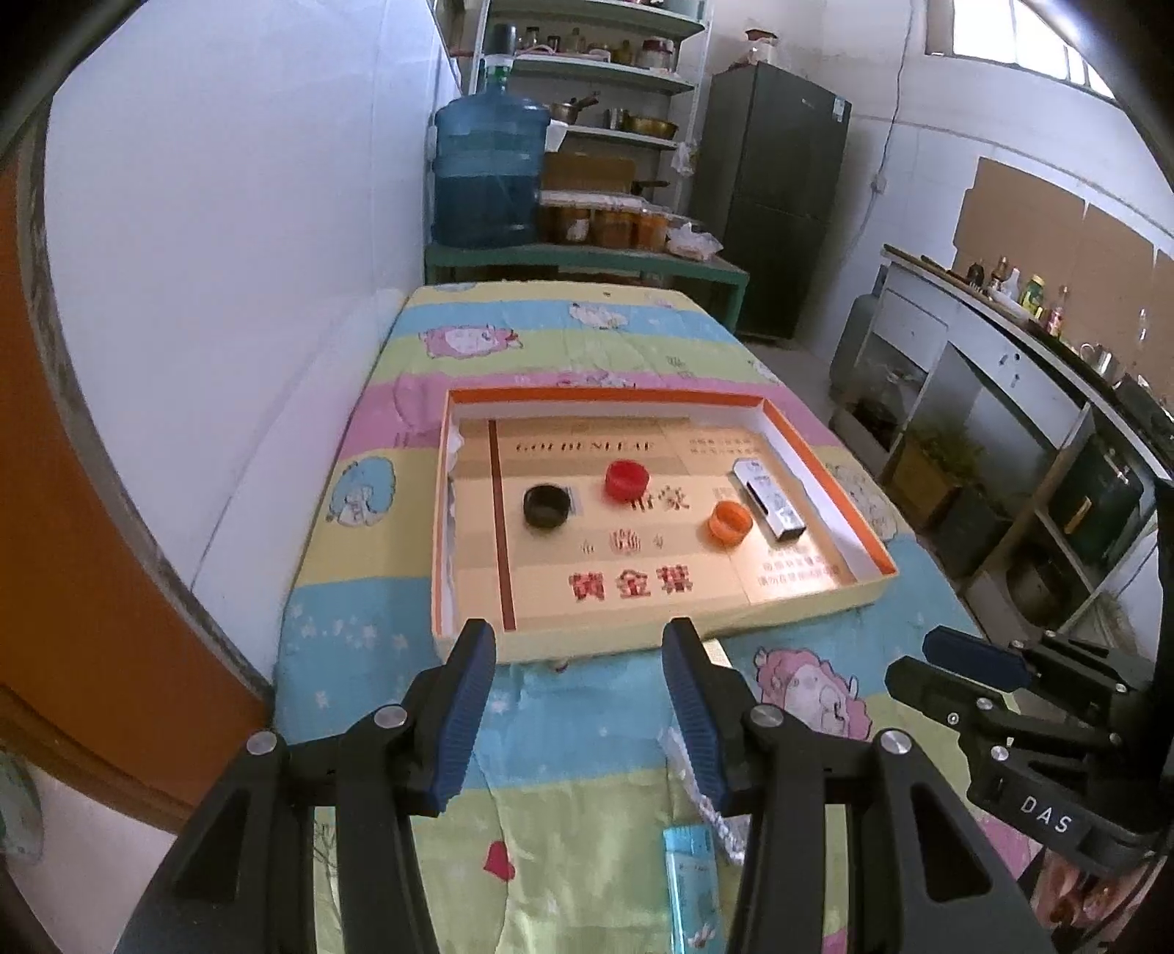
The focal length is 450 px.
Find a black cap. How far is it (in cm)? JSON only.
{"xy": [545, 507], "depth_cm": 28.4}
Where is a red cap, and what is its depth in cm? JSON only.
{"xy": [628, 479], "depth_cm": 31.7}
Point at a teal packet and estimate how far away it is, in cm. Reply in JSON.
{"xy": [687, 874], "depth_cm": 14.5}
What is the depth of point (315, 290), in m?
0.273
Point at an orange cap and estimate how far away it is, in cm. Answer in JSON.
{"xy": [728, 523], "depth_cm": 30.8}
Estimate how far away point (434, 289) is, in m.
0.663
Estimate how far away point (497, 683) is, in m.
0.213
